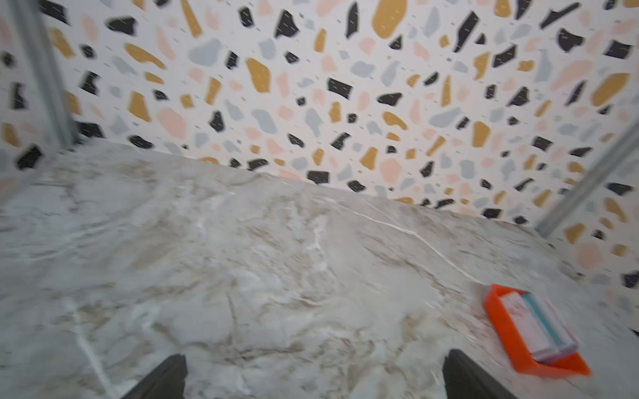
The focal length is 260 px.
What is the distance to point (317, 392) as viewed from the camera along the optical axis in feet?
0.94

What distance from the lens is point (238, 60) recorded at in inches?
20.04

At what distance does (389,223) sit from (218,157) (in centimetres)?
41.1

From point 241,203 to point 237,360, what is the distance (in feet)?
0.90

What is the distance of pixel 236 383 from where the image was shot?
272 millimetres

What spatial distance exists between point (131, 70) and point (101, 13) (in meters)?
0.08

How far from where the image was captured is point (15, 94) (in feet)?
1.45

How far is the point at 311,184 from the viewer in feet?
2.03

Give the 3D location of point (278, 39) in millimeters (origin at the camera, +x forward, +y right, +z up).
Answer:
(497, -75, 269)

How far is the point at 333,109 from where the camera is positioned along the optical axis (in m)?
0.57

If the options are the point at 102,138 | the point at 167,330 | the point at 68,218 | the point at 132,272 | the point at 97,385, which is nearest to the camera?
the point at 97,385

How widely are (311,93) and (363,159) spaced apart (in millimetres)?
186

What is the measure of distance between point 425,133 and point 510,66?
0.19 m

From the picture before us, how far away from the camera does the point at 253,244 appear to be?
431mm

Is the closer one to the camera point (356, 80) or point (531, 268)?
point (356, 80)

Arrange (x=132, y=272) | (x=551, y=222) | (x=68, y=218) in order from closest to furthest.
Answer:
(x=132, y=272) < (x=68, y=218) < (x=551, y=222)

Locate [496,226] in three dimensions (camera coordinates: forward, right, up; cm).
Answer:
(70.0, 46.3, -7.0)

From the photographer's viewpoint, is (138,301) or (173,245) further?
(173,245)

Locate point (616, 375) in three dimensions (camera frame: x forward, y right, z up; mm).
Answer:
(424, 485, -269)

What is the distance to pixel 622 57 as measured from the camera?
21.78 inches

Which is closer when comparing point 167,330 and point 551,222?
point 167,330

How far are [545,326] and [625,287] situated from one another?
1.316 feet

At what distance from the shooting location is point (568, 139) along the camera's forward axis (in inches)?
25.24
